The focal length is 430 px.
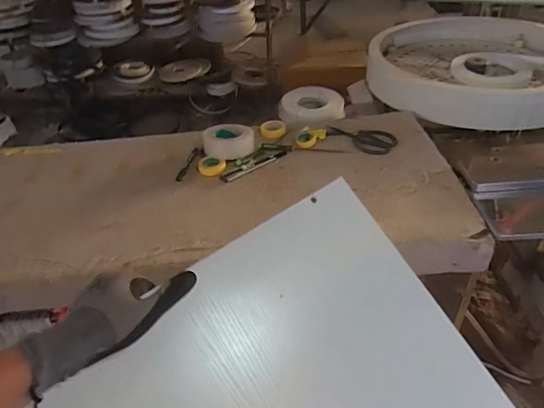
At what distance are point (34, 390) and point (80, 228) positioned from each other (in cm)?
53.0

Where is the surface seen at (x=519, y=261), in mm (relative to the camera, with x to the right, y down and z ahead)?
(651, 152, 1131)

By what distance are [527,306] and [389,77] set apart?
86.7 cm

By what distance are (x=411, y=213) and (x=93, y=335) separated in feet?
2.090

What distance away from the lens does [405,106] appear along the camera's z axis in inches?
54.26

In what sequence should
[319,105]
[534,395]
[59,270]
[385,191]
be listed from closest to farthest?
[59,270] → [385,191] → [534,395] → [319,105]

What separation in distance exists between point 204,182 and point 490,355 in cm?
130.7

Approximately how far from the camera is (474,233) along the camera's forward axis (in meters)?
0.827

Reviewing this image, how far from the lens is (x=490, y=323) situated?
1797 millimetres

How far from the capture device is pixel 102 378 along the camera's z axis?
18.03 inches

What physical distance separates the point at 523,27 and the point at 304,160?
115.7 cm

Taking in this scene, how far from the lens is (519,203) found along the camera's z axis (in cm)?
125.2

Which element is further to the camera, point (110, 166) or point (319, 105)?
point (319, 105)

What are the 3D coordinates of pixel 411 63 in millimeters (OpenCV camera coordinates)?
(472, -476, 1457)

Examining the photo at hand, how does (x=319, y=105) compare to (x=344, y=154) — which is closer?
(x=344, y=154)

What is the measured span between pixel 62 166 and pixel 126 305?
79.4 cm

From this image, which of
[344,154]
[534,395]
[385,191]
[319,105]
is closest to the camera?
[385,191]

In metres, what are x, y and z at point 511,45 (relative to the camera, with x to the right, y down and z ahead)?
(0.857, -0.566, 1.538)

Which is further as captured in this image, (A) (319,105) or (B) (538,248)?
(A) (319,105)

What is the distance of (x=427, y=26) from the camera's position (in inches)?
61.47

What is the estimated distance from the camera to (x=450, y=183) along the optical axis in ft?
3.147

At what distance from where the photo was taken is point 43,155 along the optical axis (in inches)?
44.33

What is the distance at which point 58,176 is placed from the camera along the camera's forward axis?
1.076 meters
